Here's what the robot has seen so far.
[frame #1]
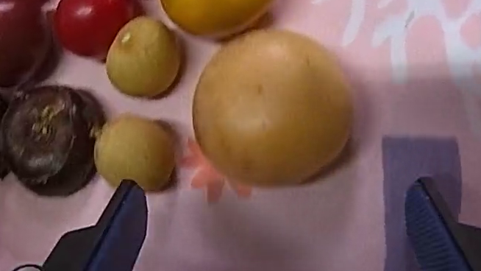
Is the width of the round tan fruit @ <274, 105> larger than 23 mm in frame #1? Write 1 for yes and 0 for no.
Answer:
1
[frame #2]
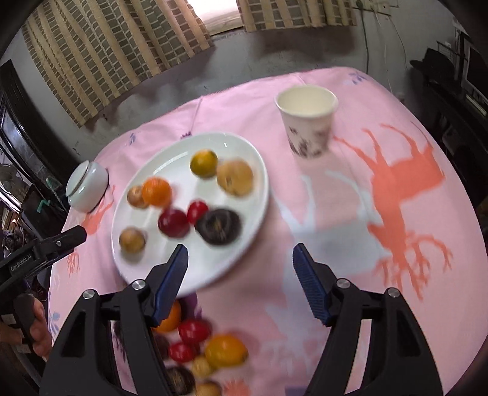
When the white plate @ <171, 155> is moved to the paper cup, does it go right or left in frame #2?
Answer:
Right.
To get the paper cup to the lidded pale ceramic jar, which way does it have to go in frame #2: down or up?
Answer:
Down.
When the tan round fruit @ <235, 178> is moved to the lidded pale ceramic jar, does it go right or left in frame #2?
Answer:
Left.
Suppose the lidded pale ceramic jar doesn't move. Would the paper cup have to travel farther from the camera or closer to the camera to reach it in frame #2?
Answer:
Farther.
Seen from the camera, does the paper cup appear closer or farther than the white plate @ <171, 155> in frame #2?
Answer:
Closer.
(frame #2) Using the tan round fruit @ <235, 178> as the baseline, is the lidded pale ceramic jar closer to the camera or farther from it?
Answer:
Farther.
